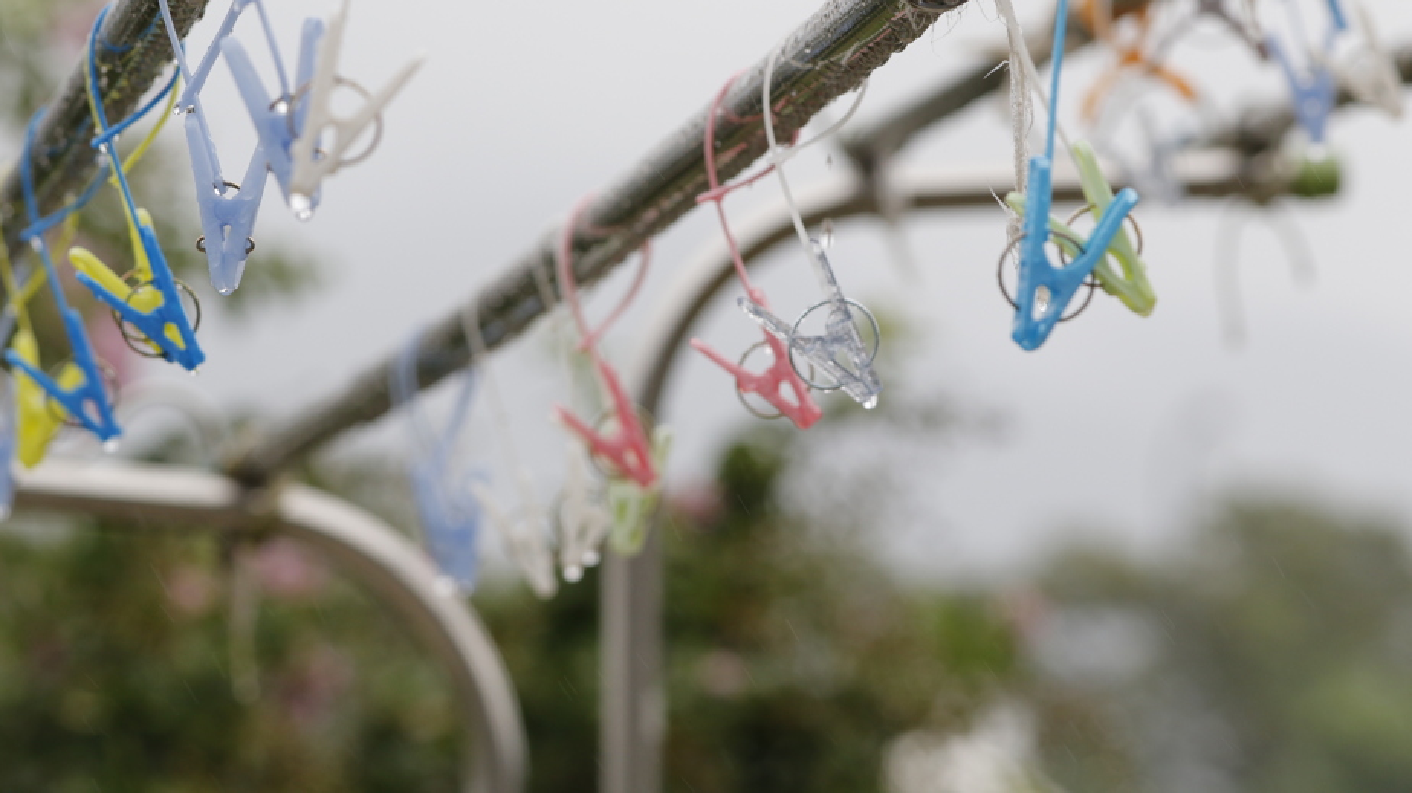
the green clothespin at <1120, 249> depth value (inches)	23.5
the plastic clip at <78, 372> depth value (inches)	33.7
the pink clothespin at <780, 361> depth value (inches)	27.2
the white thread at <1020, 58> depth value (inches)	23.0
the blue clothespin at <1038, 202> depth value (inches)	22.1
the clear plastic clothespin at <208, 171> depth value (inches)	23.7
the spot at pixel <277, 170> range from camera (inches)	23.4
